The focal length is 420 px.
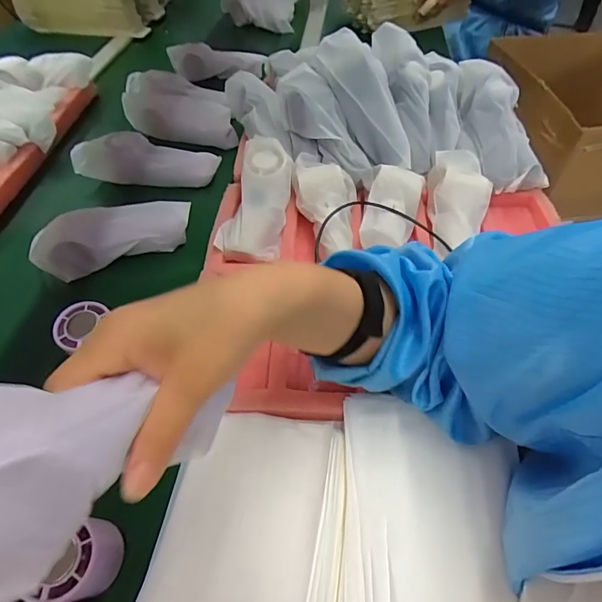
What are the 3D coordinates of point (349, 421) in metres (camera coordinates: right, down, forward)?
(0.041, 0.102, 0.357)

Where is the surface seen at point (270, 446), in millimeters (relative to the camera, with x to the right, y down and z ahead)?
(-26, 122, 352)

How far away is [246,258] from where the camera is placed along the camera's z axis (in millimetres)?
494

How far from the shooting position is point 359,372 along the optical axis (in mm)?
326

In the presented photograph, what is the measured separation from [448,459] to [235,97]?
1.882 feet

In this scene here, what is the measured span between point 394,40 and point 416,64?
43mm

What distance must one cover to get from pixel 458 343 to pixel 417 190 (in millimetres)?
305

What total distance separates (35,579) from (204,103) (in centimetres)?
65.7

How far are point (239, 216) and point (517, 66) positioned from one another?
1.029m

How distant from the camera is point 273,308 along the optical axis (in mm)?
220

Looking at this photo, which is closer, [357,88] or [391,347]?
[391,347]

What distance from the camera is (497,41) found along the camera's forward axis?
42.32 inches

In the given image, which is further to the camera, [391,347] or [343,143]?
[343,143]

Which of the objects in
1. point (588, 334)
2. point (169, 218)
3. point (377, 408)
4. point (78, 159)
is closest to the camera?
point (588, 334)

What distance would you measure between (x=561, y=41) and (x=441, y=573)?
1.417 m

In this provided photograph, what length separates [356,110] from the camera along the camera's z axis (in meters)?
0.537

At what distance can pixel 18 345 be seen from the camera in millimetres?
483

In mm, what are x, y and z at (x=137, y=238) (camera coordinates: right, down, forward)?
(-193, -73, 495)

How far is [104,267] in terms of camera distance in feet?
1.665

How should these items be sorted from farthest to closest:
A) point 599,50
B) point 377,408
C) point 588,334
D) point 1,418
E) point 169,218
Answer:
point 599,50, point 169,218, point 377,408, point 588,334, point 1,418

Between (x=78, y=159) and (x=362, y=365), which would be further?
(x=78, y=159)

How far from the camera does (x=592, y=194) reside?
0.957 meters

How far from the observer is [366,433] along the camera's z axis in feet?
1.155
